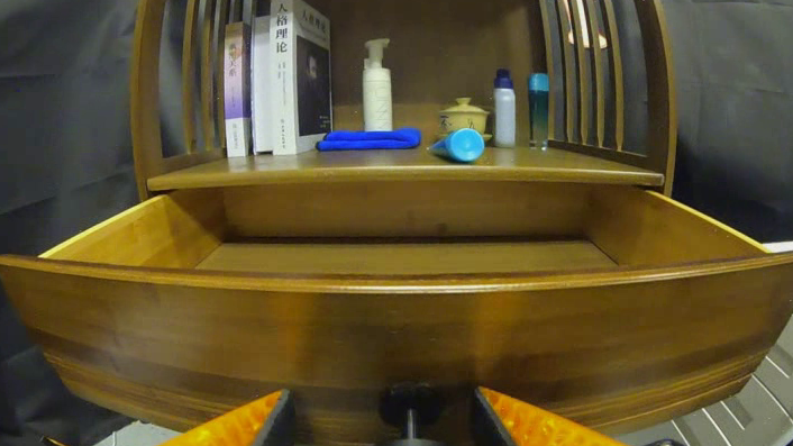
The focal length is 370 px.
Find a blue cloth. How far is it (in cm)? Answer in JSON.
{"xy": [404, 138], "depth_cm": 48.8}
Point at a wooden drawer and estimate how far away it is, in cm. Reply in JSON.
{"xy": [564, 292], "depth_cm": 12.3}
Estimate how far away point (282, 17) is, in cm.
40.2
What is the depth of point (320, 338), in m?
0.136
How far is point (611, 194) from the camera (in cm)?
37.1
